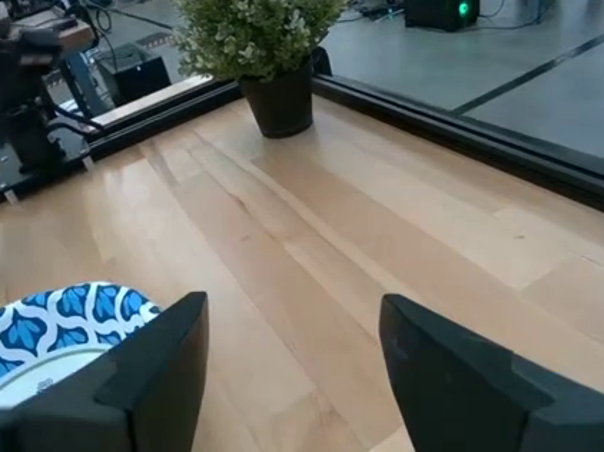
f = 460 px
**In gripper terms, how much left/right and up/down until the tool tip points at the small green potted plant @ [254, 30]? [mm]**
left: 15 mm; up: 90 mm

**What advance is still needed to bring the fingertips level with the small green potted plant @ [254, 30]? [mm]**
390 mm

